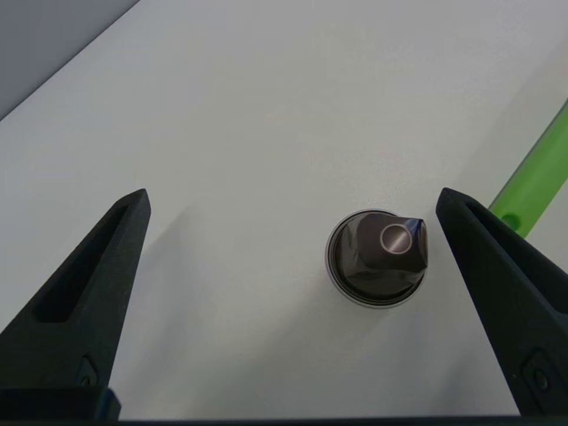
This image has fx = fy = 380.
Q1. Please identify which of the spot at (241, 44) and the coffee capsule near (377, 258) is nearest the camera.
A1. the coffee capsule near (377, 258)

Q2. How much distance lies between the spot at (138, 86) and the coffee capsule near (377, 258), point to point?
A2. about 140 mm

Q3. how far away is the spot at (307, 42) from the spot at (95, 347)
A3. about 162 mm

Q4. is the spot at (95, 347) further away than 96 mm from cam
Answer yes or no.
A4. no

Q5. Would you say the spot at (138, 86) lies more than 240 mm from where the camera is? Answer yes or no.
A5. no

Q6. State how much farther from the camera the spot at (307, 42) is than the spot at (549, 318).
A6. about 110 mm

